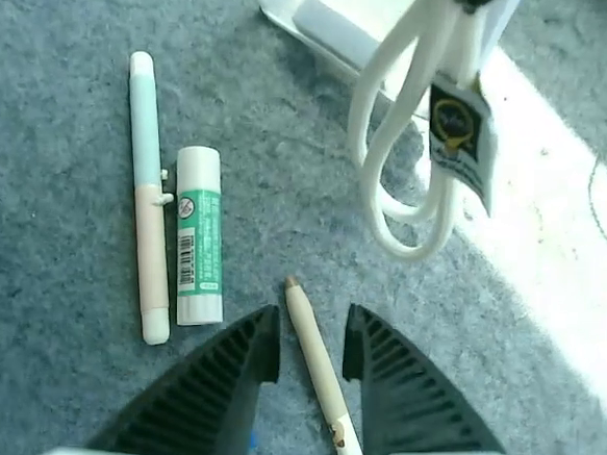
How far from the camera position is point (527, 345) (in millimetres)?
238

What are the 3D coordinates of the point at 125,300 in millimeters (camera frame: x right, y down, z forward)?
(-79, 32, 211)

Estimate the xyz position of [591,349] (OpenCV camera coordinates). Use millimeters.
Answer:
(152, 64, 244)

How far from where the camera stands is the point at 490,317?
239mm

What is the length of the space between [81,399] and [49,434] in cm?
1.8

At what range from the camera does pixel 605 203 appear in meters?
0.27

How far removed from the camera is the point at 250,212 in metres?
0.23

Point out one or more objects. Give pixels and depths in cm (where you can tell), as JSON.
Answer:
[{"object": "white loop cord", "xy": [400, 178]}, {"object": "slim cream pencil", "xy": [322, 379], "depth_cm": 21.2}, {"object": "green-and-cream pen", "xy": [150, 187], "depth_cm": 21.4}, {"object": "glue stick", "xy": [199, 234], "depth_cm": 20.5}]

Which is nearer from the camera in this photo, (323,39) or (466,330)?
(466,330)

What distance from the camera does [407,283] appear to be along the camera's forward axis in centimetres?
23.5

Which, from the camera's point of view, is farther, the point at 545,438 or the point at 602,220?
the point at 602,220

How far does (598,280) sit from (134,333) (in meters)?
0.24

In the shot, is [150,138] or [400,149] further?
[400,149]

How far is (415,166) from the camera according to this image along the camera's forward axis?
0.25 m

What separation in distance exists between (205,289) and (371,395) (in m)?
0.12

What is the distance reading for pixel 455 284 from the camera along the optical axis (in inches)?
9.43

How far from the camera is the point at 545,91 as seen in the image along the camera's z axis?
0.28 metres

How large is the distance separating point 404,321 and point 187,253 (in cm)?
10.9
